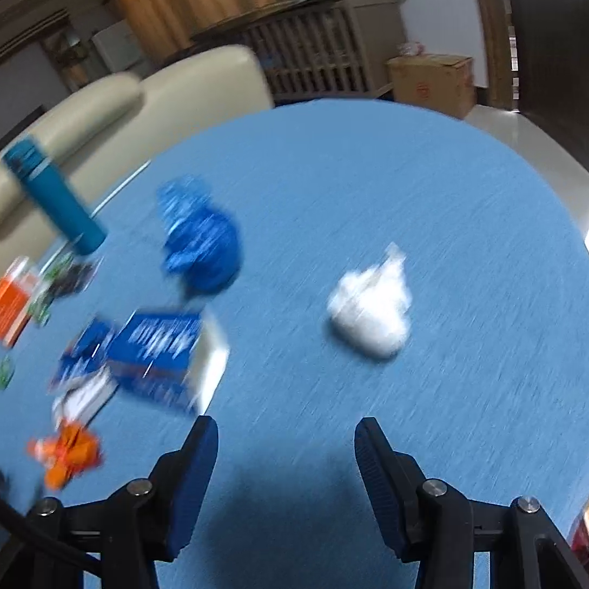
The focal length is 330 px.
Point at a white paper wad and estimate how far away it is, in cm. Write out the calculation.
Pixel: (369, 311)
Edge pixels: (355, 271), (404, 345)
Apparent span = √((404 - 355)² + (345 - 271)²) = 89 px
True span ≈ 5.5 cm
Distance = focal length · true span / apparent span = 330 · 5.5 / 89 = 20.4 cm
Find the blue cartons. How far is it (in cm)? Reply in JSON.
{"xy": [158, 354], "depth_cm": 21.7}
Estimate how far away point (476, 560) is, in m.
0.120
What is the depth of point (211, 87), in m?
0.665
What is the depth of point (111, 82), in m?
0.515
